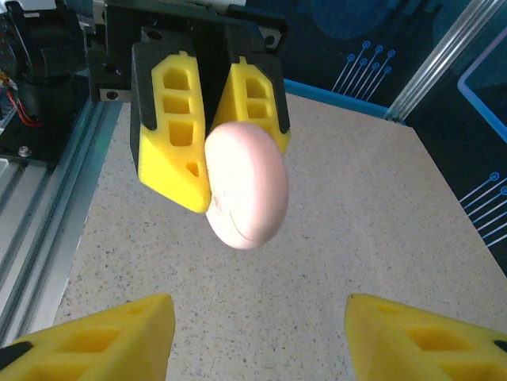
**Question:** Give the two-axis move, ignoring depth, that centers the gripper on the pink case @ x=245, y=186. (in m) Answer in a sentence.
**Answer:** The offset is 0.005 metres to the left and 0.027 metres up.

